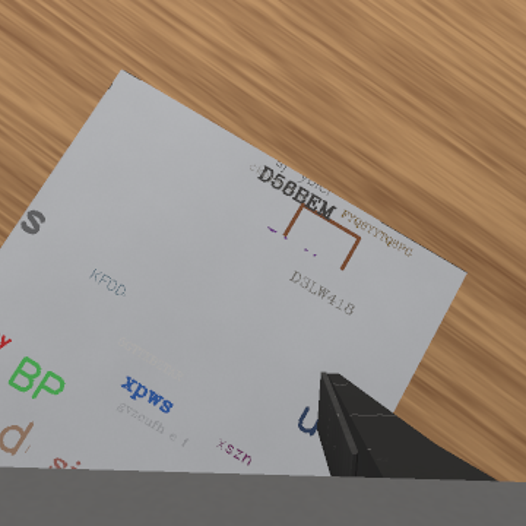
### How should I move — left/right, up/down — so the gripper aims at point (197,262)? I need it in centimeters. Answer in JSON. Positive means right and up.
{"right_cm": 0.9, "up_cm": 0.8}

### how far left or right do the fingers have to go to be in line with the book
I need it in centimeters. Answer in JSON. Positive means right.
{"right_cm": 0.3}

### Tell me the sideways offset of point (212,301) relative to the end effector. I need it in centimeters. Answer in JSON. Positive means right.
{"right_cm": 1.4}

